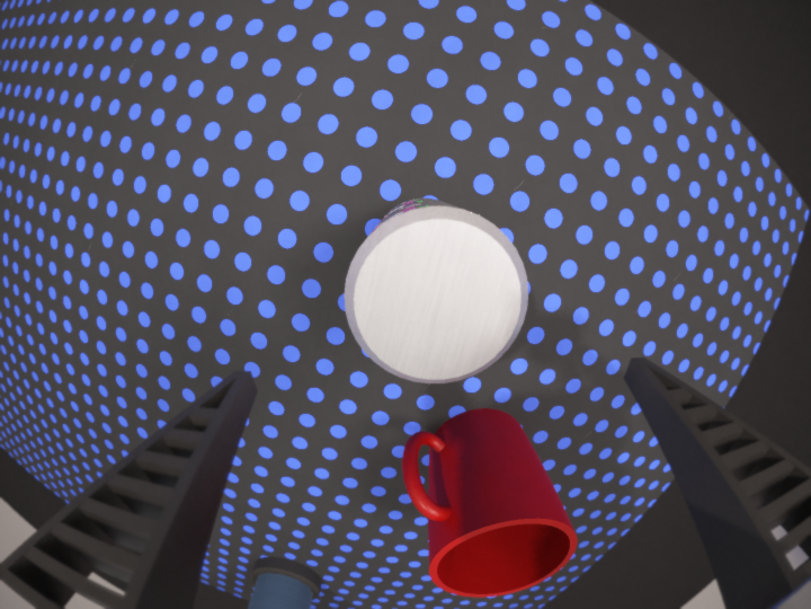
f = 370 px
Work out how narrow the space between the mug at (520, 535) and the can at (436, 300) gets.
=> ~8.5 centimeters
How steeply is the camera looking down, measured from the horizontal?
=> ~72 deg
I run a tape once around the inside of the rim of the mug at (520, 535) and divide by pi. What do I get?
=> ~8.3 centimeters
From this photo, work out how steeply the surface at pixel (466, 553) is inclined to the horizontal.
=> ~88 deg
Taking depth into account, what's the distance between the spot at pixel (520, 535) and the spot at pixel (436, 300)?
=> ~21.8 centimeters
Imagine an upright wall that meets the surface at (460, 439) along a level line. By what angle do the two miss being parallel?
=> ~4 deg
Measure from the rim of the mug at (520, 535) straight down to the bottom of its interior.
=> ~11.3 centimeters
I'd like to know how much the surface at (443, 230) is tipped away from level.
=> ~0 deg
